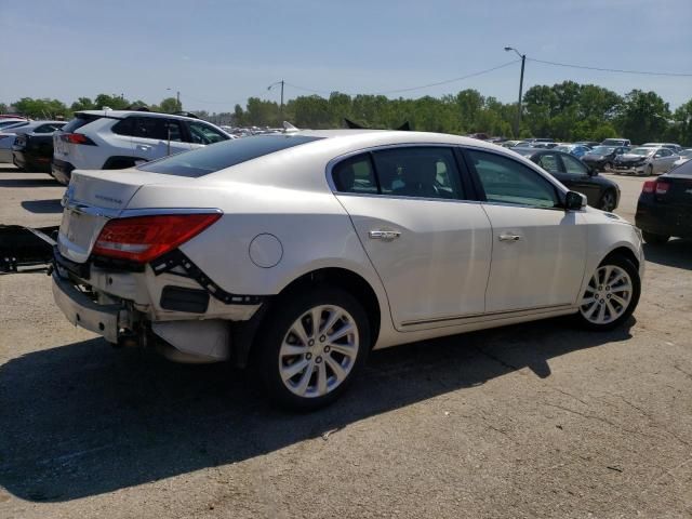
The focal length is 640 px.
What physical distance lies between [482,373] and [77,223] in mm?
2791

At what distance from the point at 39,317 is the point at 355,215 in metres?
2.96

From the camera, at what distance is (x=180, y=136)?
11828 millimetres

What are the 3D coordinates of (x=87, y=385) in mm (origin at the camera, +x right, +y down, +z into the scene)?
(-1591, 774, 3910)

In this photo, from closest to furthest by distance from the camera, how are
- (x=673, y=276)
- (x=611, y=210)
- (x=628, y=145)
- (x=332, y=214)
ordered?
(x=332, y=214)
(x=673, y=276)
(x=611, y=210)
(x=628, y=145)

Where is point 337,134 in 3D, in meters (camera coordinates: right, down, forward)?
(-0.05, -0.82, 4.20)

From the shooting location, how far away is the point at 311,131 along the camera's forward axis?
4.62m

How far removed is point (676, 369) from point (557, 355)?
0.84 meters

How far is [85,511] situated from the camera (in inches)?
105

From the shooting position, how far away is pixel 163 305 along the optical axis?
3141 mm

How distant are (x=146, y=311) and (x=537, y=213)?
9.60ft

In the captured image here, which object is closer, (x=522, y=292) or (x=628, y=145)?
(x=522, y=292)

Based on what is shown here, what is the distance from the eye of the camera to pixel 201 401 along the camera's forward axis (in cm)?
377

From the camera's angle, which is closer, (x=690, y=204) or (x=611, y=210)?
(x=690, y=204)

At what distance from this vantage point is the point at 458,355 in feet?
15.6

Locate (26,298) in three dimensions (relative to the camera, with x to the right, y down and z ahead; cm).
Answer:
(-278, 34, 554)

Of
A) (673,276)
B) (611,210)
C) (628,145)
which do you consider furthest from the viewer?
(628,145)

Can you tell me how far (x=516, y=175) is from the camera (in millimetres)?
4797

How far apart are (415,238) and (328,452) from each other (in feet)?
4.58

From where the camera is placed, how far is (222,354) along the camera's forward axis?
3365mm

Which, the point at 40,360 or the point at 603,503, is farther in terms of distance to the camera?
the point at 40,360

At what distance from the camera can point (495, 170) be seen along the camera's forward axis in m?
4.63

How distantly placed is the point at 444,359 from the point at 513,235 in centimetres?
103
